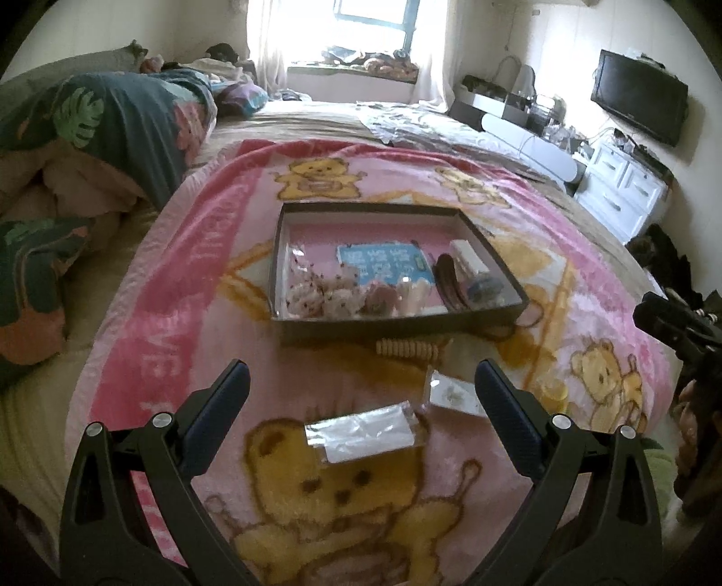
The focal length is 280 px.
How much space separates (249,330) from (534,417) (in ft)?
0.88

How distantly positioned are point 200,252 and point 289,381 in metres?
0.24

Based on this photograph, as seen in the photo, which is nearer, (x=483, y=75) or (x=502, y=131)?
(x=502, y=131)

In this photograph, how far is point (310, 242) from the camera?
1.273 ft

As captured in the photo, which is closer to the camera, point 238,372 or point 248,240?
point 238,372

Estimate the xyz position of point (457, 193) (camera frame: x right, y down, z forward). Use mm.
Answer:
(227, -221, 597)

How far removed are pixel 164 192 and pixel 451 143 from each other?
919 millimetres

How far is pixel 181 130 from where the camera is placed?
0.38 meters

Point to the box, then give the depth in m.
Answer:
(397,323), 0.265 m

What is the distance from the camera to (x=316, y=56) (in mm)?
2061

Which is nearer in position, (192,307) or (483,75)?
(192,307)

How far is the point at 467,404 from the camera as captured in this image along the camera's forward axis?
0.22 m

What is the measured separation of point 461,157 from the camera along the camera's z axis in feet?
2.47

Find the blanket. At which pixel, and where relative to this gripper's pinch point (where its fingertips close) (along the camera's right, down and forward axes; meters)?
(190,280), offset (-0.221, -0.045, 0.183)

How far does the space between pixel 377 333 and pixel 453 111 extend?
2.92 m

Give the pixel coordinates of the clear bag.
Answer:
(361, 432)

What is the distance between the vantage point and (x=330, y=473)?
0.589 ft

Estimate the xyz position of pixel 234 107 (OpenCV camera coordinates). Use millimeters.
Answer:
(-543, -782, 927)

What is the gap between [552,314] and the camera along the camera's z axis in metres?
0.35

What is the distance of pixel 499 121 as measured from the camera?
1.83m
